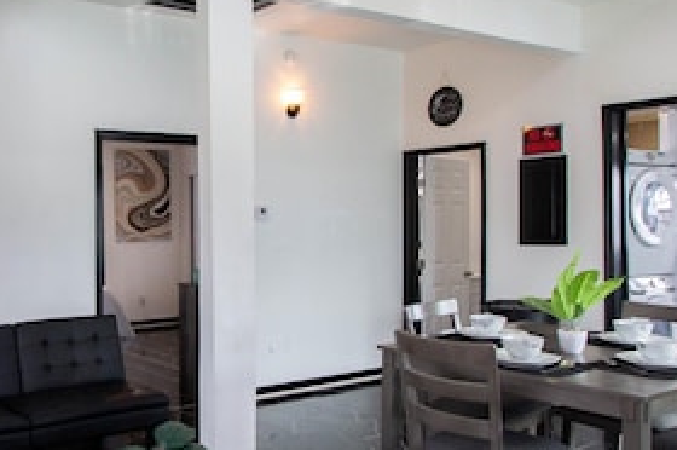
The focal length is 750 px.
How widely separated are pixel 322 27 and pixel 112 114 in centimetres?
202

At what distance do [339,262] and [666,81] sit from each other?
276 centimetres

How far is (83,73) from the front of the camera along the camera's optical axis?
5035mm

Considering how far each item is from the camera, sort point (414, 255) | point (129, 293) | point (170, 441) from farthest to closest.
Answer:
point (129, 293) > point (414, 255) > point (170, 441)

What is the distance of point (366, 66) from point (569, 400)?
15.8 feet

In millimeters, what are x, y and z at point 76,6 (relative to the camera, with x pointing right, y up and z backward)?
(-1814, 1527, -4993)

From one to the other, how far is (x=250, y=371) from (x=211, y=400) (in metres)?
0.28

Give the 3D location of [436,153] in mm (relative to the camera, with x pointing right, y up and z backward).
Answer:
(836, 652, -7355)

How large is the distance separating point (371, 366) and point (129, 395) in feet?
10.5

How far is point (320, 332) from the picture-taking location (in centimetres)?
667

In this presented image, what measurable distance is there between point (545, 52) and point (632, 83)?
0.69 metres

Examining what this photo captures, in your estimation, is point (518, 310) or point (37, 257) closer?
point (37, 257)

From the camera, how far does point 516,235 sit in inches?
268

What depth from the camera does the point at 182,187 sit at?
9.84 meters

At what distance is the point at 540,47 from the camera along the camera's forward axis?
620cm

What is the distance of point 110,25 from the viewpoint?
17.0 feet

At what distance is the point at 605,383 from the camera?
2.81 m

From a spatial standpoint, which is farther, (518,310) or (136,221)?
(136,221)

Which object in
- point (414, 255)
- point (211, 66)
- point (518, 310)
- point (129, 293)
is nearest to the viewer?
point (211, 66)

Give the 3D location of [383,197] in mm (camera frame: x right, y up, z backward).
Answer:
(360, 252, -7241)

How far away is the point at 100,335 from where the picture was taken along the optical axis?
4730mm

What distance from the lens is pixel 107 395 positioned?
14.1ft

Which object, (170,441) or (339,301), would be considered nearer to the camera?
(170,441)
